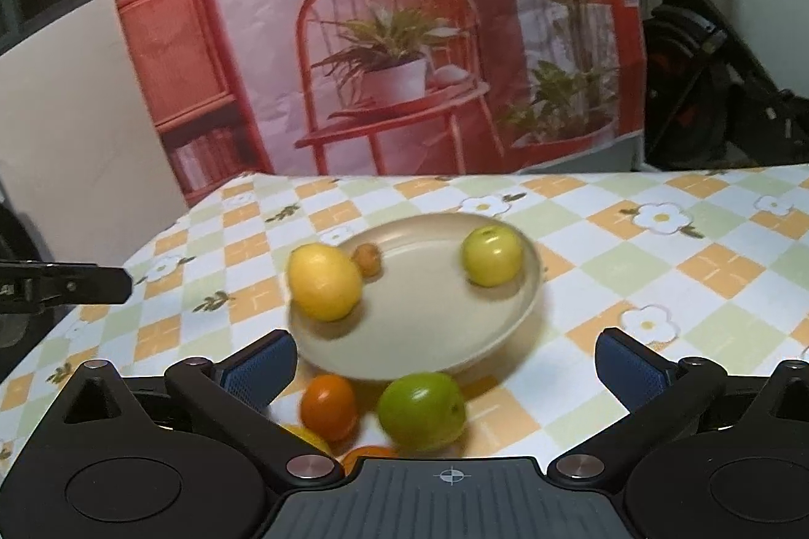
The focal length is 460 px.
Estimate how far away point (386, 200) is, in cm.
52.7
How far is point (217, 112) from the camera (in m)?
0.83
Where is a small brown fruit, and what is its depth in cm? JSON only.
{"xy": [367, 256], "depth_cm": 37.8}
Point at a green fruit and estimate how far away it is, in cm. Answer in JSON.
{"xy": [421, 412], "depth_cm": 21.6}
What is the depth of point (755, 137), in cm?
101.2
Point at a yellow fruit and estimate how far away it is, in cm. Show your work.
Position in the image: (322, 276)
Edge pixels: (324, 245), (324, 321)
Apparent size = 321 - 245 = 76 px
Physical size ~ 5.7 cm
Distance = focal length * physical size / apparent size = 460 * 5.7 / 76 = 34.5 cm
